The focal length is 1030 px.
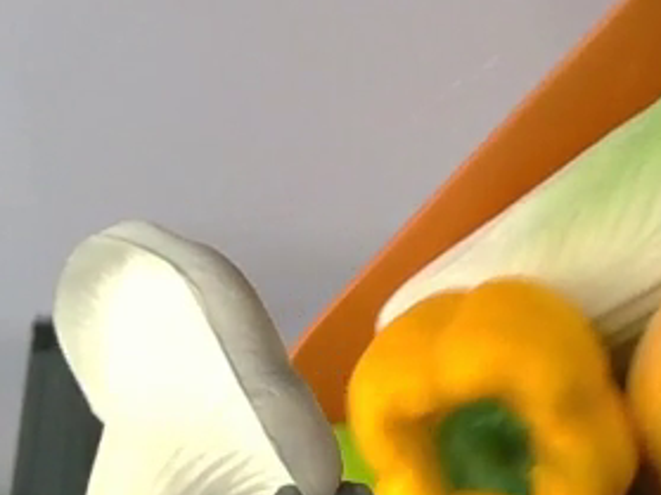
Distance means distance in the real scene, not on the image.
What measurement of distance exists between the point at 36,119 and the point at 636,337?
0.415 m

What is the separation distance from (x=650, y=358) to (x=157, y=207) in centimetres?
44.8

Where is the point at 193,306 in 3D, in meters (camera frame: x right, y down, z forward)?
(-0.019, 0.009, 0.146)

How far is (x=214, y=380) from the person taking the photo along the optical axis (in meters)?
0.143

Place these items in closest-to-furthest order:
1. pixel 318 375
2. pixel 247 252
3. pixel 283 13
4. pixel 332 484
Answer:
pixel 332 484 → pixel 318 375 → pixel 283 13 → pixel 247 252

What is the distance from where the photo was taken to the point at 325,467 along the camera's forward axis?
137 millimetres

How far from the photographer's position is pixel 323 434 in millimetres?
141

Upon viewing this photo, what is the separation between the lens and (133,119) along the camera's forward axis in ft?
2.003

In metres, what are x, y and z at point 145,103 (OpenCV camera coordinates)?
(-0.105, -0.081, 0.599)

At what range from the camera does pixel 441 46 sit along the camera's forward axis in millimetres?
546

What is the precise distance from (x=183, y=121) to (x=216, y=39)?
0.067m

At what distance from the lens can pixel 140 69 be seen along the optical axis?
58.0 cm

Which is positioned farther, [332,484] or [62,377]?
[62,377]

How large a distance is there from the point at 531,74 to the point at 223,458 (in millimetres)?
445

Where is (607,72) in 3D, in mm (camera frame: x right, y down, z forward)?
(97, -61, 364)

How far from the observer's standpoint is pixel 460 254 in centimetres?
36.4

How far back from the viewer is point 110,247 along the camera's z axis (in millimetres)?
157

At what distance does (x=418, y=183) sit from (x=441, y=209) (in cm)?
24.1

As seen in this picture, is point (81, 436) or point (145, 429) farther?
point (81, 436)

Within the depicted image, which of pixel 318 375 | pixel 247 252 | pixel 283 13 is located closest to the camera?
pixel 318 375

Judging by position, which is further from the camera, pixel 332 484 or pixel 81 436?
pixel 81 436

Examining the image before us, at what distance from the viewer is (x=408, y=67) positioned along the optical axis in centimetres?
55.9

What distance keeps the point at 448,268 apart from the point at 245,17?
0.775ft
